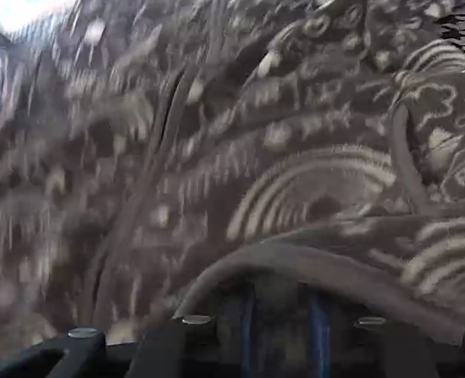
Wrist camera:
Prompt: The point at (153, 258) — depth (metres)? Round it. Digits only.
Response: 0.23

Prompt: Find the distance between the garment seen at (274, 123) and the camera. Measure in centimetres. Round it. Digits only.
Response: 27

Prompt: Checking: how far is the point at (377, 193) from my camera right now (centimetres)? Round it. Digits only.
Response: 21

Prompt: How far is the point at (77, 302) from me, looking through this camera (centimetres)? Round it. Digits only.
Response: 22

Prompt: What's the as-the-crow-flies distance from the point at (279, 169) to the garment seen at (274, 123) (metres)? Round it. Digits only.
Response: 0.04

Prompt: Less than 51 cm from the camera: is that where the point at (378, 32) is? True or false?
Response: True.

